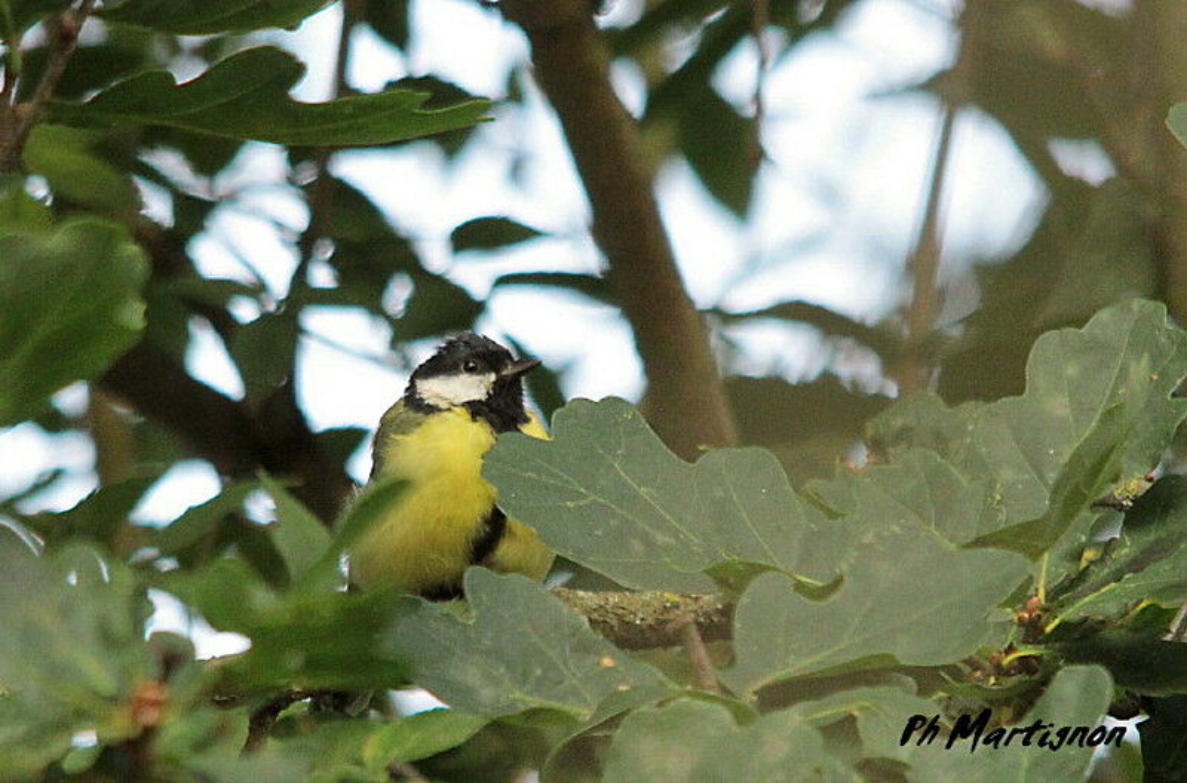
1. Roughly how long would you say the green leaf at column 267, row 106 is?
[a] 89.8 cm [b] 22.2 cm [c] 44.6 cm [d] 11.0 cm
d
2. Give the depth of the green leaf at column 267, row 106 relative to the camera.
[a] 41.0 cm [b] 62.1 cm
b
